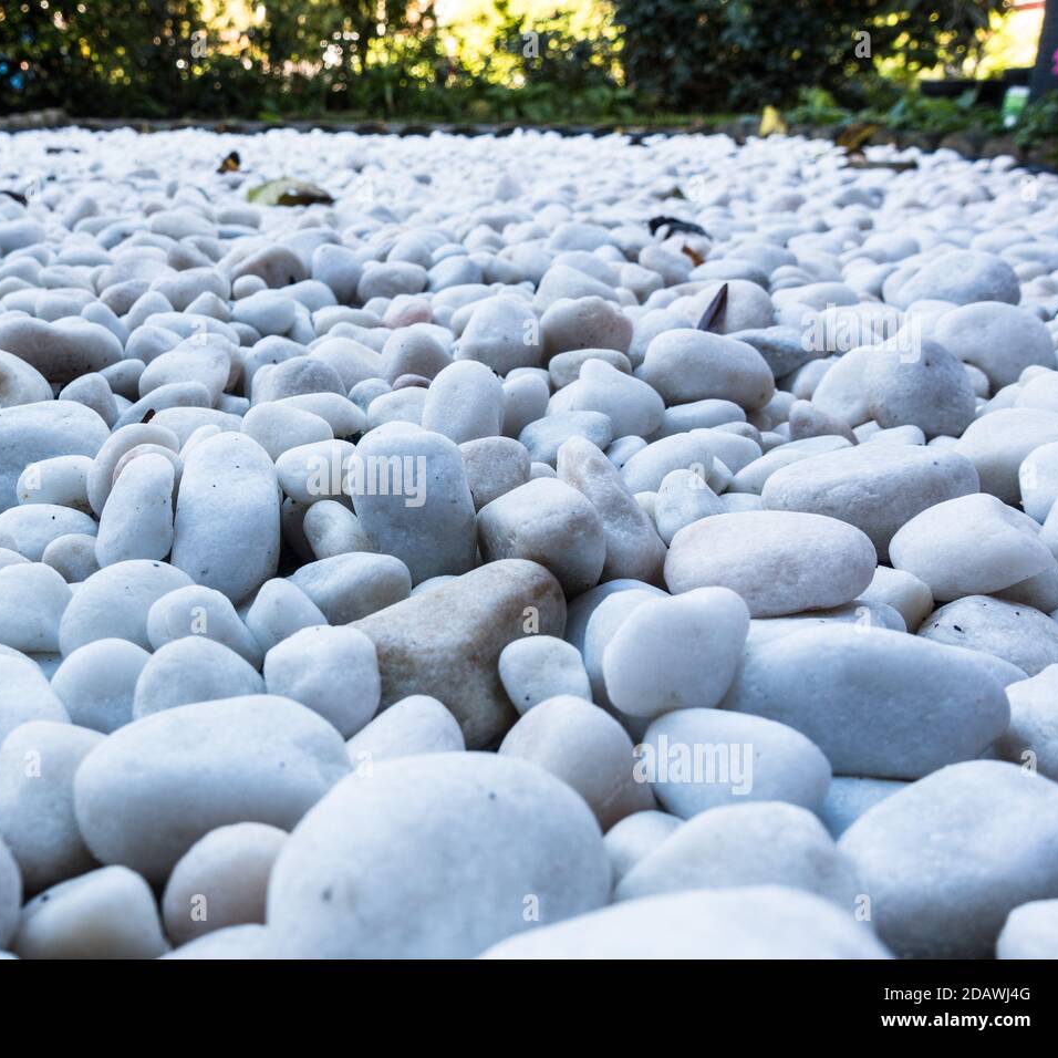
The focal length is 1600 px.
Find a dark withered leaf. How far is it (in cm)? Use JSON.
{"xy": [289, 193], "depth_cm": 133.3}
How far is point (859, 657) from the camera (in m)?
0.549
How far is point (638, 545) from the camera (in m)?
0.634
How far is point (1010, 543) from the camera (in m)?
0.605
